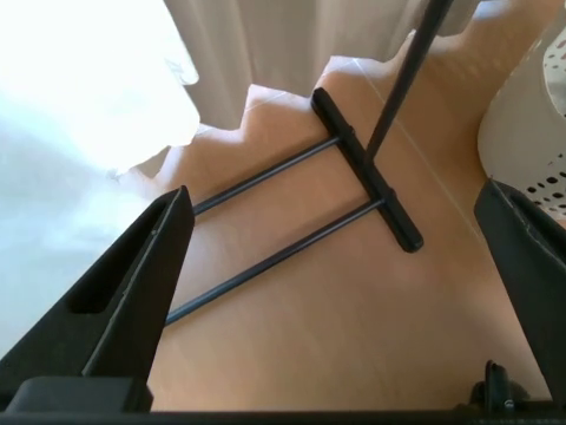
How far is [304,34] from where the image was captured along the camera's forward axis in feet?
2.17

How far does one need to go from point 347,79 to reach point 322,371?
2.037 feet

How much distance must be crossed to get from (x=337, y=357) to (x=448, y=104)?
59.7cm

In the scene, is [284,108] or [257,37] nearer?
[257,37]

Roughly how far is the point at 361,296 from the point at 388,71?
1.700 ft

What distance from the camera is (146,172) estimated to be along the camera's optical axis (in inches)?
29.28

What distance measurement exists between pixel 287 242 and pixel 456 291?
0.34 meters

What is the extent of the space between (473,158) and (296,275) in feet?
1.50

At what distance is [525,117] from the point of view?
0.59m

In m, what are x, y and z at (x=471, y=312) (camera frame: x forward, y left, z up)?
(0.702, -0.359, -0.190)

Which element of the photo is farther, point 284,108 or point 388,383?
point 284,108

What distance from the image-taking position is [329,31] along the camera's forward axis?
0.72 meters

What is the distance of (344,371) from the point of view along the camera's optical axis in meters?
0.68

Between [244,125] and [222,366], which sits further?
[244,125]

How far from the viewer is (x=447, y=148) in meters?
0.81

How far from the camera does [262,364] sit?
0.69 m

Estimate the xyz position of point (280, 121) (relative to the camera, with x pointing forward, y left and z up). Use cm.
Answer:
(84.0, 0.5, 20.1)

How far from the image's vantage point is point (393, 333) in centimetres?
69.5

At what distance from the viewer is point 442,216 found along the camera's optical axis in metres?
0.76

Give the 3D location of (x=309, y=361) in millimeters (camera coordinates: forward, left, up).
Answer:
(685, -48, -269)

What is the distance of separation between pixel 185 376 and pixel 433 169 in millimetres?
632
